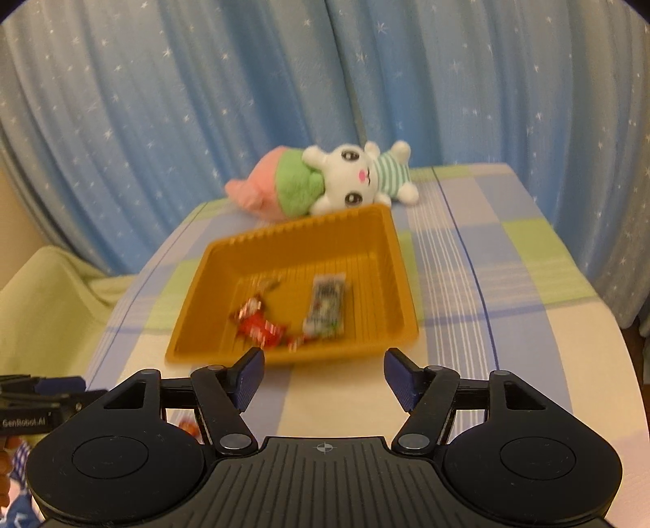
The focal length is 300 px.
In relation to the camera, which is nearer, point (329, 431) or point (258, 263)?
point (329, 431)

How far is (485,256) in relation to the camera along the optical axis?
372 mm

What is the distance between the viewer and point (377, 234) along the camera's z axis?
397 mm

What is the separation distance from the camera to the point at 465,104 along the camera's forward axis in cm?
52.7

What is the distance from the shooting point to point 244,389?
0.10 m

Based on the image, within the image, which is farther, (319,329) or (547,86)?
(547,86)

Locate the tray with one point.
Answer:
(386, 247)

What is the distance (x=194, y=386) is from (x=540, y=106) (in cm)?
85.0

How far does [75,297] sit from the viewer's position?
1012 mm

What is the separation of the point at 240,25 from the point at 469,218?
2.208 ft

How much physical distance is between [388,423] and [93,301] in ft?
4.43

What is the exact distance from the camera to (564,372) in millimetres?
228

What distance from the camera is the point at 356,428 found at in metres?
0.26

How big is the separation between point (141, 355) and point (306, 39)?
65.2 centimetres

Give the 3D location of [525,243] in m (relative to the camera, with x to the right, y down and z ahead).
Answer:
(0.288, -0.054, 0.366)

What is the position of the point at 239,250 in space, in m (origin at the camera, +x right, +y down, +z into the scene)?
(-0.126, -0.046, 0.439)

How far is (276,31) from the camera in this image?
18.04 inches

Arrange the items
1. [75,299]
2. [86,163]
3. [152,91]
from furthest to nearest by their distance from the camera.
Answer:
[75,299], [86,163], [152,91]
